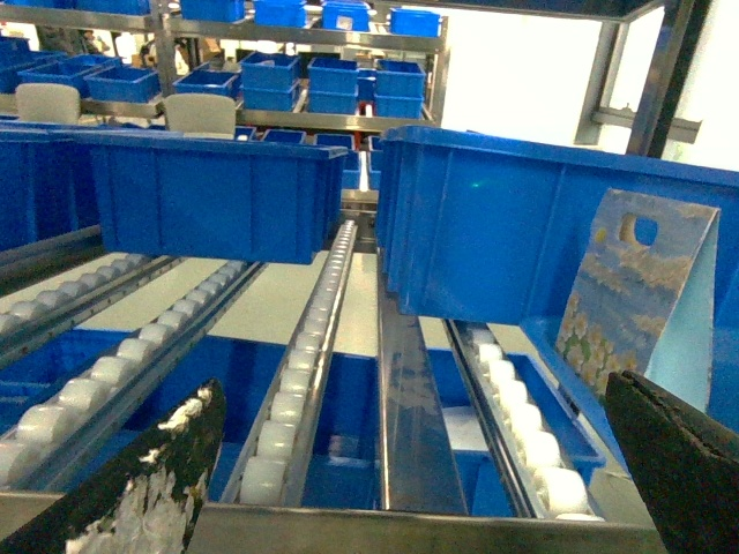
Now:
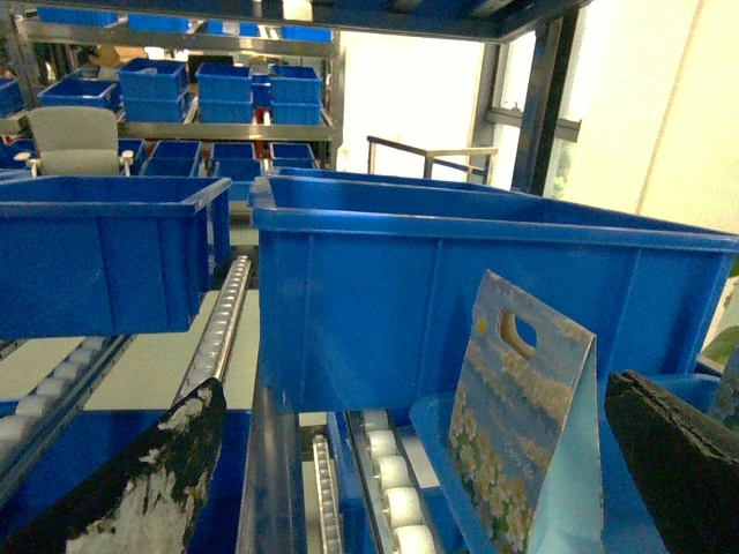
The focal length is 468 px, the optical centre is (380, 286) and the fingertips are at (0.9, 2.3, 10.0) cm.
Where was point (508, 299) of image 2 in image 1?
[630, 205]
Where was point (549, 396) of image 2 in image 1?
[667, 271]
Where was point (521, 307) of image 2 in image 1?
[644, 207]
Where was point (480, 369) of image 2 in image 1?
[596, 274]
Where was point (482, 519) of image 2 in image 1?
[592, 396]
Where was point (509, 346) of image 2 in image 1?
[628, 245]
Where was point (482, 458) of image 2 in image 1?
[591, 350]
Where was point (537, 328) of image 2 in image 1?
[659, 219]
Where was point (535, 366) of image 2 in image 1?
[654, 251]
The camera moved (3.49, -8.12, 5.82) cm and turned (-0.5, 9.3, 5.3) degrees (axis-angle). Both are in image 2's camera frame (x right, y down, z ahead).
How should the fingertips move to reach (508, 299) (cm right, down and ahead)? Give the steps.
Match in image 1: (630, 205)
Lens distortion: small
Without the rotation = (630, 205) rotated by (0.5, -9.3, -5.3) degrees = (532, 188)
Disparity in y = 188 − 299 = -111 px
Pixels from centre = 188 − 286 = -98 px
Depth = (focal length × move down − pixels from centre × move ahead) / disparity = (468 × (-8.12) − (-98) × 5.82) / (-111) = (-3800.16 − (-570.36)) / (-111) = -3229.8 / (-111) = 29.1 cm
Right of the camera = (x − centre x) × depth / focal length = (508 − 380) × 29.1 / 468 = 8.0 cm
Down from the camera = (y − centre y) × depth / focal length = (299 − 286) × 29.1 / 468 = 0.8 cm
From the fingertips = (right, down, depth) − fingertips = (8.0, 0.8, 29.1) − (0.9, 2.3, 10.0) = (7.1, -1.5, 19.1) cm
Between the fingers? no
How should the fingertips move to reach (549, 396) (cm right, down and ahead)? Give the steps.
Match in image 1: (667, 271)
Lens distortion: small
Without the rotation = (667, 271) rotated by (0.5, -9.3, -5.3) degrees = (569, 247)
Disparity in y = 247 − 396 = -149 px
Pixels from centre = 247 − 286 = -39 px
Depth = (focal length × move down − pixels from centre × move ahead) / disparity = (468 × (-8.12) − (-39) × 5.82) / (-149) = (-3800.16 − (-226.98)) / (-149) = -3573.18 / (-149) = 24.0 cm
Right of the camera = (x − centre x) × depth / focal length = (549 − 380) × 24.0 / 468 = 8.7 cm
Down from the camera = (y − centre y) × depth / focal length = (396 − 286) × 24.0 / 468 = 5.6 cm
From the fingertips = (right, down, depth) − fingertips = (8.7, 5.6, 24.0) − (0.9, 2.3, 10.0) = (7.8, 3.3, 14.0) cm
Between the fingers? no
